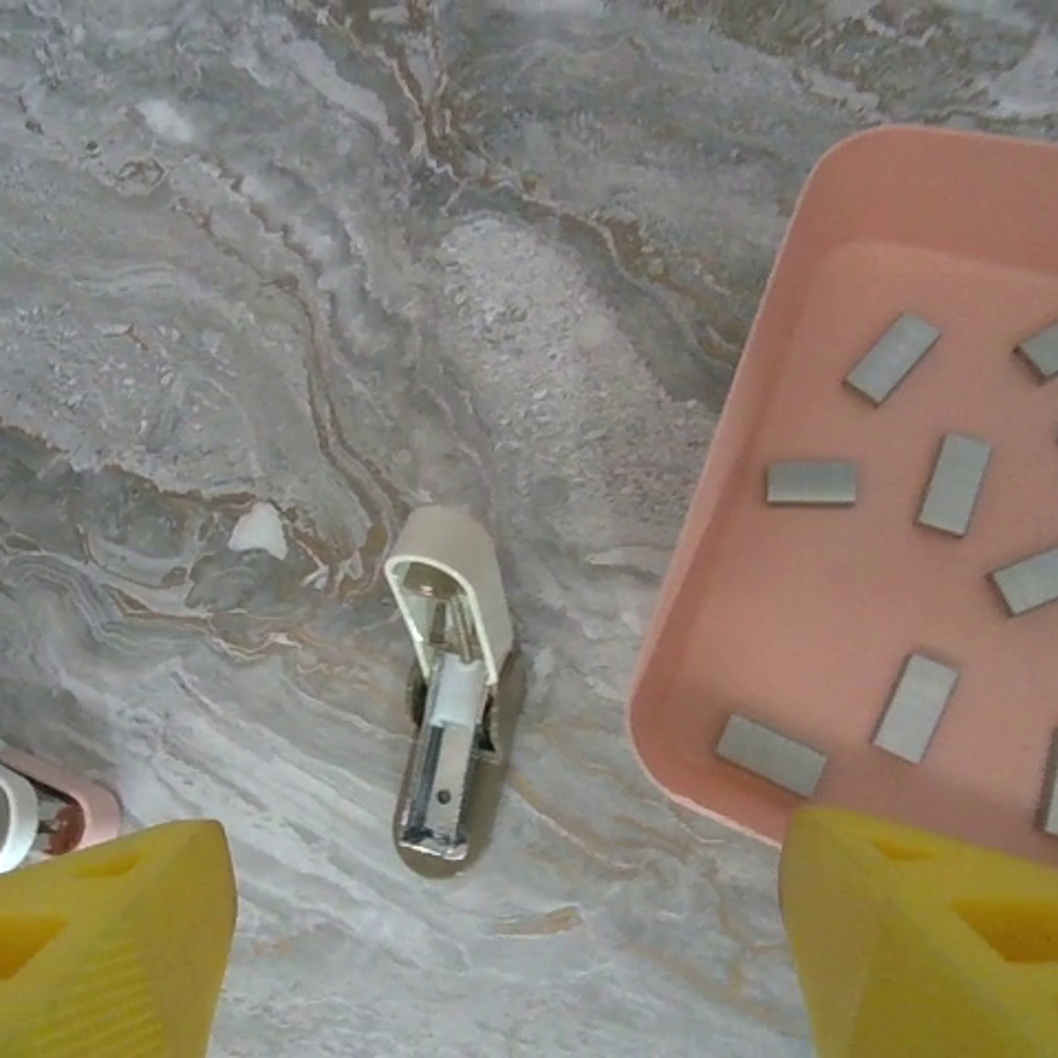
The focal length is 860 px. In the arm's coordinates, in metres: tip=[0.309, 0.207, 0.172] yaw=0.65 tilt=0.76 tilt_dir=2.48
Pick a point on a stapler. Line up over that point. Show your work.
Stapler: at (452, 686)
Where the gripper would land: (641, 808)
Gap right in the image ~ -0.047 m
Gap up in the image ~ 0.034 m
Image right, in the arm's axes = (cos(yaw), sin(yaw)) = (cos(0.65), sin(0.65)) = (0.796, 0.605)
Image up, in the arm's axes = (-sin(yaw), cos(yaw)) = (-0.605, 0.796)
Move = gap right * image right + gap up * image up = -0.047 * (0.796, 0.605) + 0.034 * (-0.605, 0.796) = (-0.058, -0.001) m
Goal = tip + move = (0.309, 0.207) + (-0.058, -0.001) = (0.251, 0.206) m
Length of the move = sqrt((-0.058)**2 + (-0.001)**2) = 0.058 m
Lined up already (within 0.02 m)? 0.058 >= 0.02, so no
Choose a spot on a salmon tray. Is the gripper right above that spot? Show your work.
Salmon tray: at (979, 245)
Where the gripper would land: (641, 808)
Gap right in the image ~ 0.107 m
Gap up in the image ~ 0.152 m
Image right, in the arm's axes = (cos(yaw), sin(yaw)) = (cos(0.65), sin(0.65)) = (0.796, 0.605)
Image up, in the arm's axes = (-sin(yaw), cos(yaw)) = (-0.605, 0.796)
Move = gap right * image right + gap up * image up = 0.107 * (0.796, 0.605) + 0.152 * (-0.605, 0.796) = (-0.007, 0.186) m
Goal = tip + move = (0.309, 0.207) + (-0.007, 0.186) = (0.302, 0.393) m
Length of the move = sqrt((-0.007)**2 + 0.186**2) = 0.186 m
Lined up (within 0.02 m)? 0.186 >= 0.02, so no
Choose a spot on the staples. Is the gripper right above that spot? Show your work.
Staples: at (955, 483)
Where the gripper would land: (641, 808)
Gap right in the image ~ 0.091 m
Gap up in the image ~ 0.083 m
Image right, in the arm's axes = (cos(yaw), sin(yaw)) = (cos(0.65), sin(0.65)) = (0.796, 0.605)
Image up, in the arm's axes = (-sin(yaw), cos(yaw)) = (-0.605, 0.796)
Move = gap right * image right + gap up * image up = 0.091 * (0.796, 0.605) + 0.083 * (-0.605, 0.796) = (0.022, 0.121) m
Goal = tip + move = (0.309, 0.207) + (0.022, 0.121) = (0.331, 0.328) m
Length of the move = sqrt(0.022**2 + 0.121**2) = 0.123 m
Lined up (within 0.02 m)? 0.123 >= 0.02, so no
